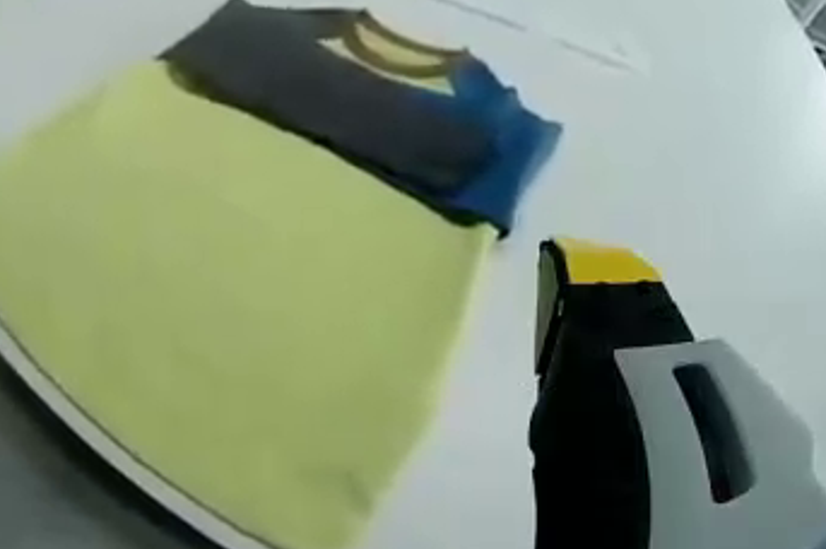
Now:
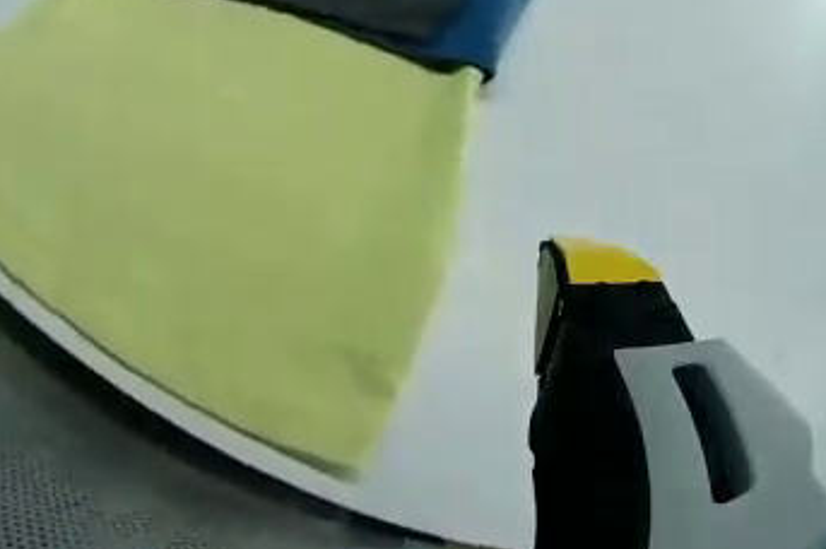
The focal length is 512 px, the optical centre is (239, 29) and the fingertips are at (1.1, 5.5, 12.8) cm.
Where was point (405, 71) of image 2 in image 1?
[426, 219]
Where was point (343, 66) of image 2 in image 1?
[367, 207]
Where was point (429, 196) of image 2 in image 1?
[432, 343]
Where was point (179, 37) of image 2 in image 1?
[214, 155]
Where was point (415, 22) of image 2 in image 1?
[442, 171]
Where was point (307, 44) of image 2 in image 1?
[336, 180]
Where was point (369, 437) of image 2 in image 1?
[345, 540]
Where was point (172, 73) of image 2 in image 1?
[206, 194]
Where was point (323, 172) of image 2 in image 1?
[338, 311]
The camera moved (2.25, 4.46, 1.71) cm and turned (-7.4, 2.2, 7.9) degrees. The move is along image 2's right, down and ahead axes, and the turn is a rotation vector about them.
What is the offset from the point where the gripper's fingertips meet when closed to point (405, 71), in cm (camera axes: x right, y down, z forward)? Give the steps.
In image 1: (426, 219)
Lens distortion: too large to triangulate
Estimated depth: about 32.3 cm
Right of the camera: about 10.9 cm
Down from the camera: about 2.8 cm
From the fingertips = (right, down, depth) - fingertips = (10.9, 2.8, 32.3) - (1.1, 5.5, 12.8) = (9.8, -2.7, 19.5) cm
Between the fingers? no
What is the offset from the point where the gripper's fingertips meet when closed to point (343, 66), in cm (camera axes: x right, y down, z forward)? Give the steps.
In image 1: (367, 207)
Lens distortion: too large to triangulate
Estimated depth: about 33.3 cm
Right of the camera: about 6.9 cm
Down from the camera: about 2.5 cm
From the fingertips = (right, down, depth) - fingertips = (6.9, 2.5, 33.3) - (1.1, 5.5, 12.8) = (5.8, -3.0, 20.5) cm
Between the fingers? no
